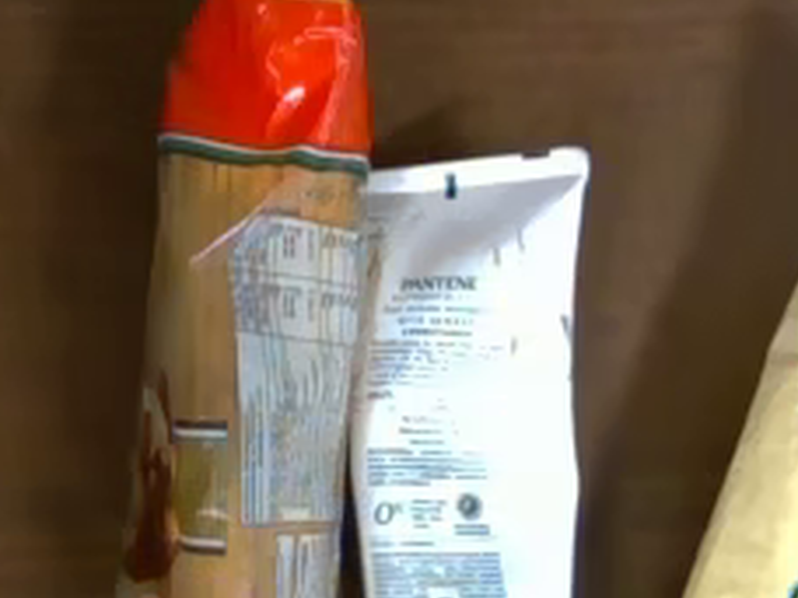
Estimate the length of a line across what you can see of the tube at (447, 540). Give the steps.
True size ≈ 6.2 cm
Endpoints: (361, 538), (570, 545)
Size in the image = sqrt((570 - 361)^2 + (545 - 538)^2) = 209 px
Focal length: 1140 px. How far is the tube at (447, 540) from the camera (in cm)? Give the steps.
Distance = focal length * true size / size in the image = 1140 * 6.2 / 209 = 33.8 cm
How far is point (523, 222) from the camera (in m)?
0.323
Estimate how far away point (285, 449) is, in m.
0.292
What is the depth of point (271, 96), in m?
0.291
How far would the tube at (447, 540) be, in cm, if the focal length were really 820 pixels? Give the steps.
Distance = focal length * true size / size in the image = 820 * 6.2 / 209 = 24.3 cm
